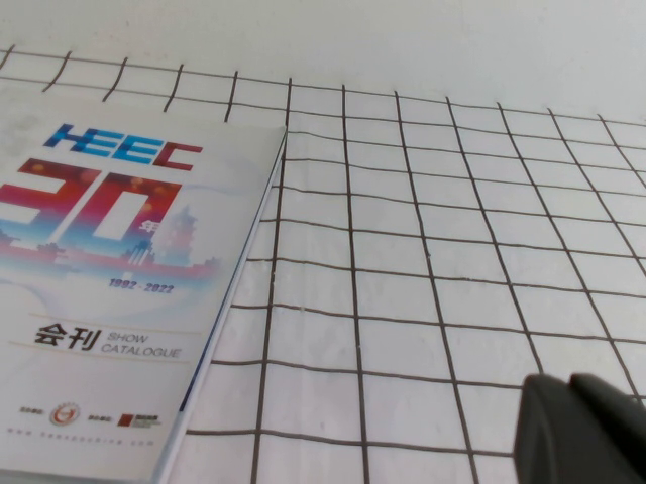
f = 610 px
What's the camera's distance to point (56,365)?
10.9 inches
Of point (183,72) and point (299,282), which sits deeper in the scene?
point (183,72)
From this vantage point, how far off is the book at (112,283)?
12.7 inches
